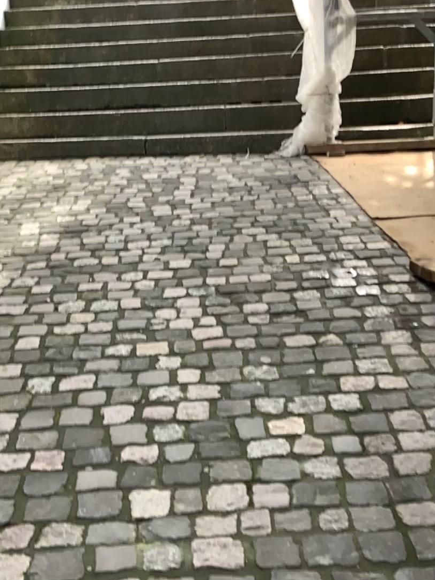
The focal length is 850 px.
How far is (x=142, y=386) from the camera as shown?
2.38m

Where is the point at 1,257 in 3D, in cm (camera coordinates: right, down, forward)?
(-89, -13, 355)

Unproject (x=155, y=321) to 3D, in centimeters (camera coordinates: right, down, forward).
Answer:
(-21, 11, 281)

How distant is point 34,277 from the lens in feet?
10.8

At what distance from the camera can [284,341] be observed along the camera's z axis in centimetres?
261

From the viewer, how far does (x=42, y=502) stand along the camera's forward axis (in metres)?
1.88

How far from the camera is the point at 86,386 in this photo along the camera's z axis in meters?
2.40

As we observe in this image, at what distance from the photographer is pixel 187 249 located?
3542mm

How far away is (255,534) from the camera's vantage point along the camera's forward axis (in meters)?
1.73

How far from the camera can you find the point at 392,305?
284 cm

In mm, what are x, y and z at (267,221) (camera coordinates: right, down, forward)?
(230, -315, 3906)

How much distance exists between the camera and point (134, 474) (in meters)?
1.96
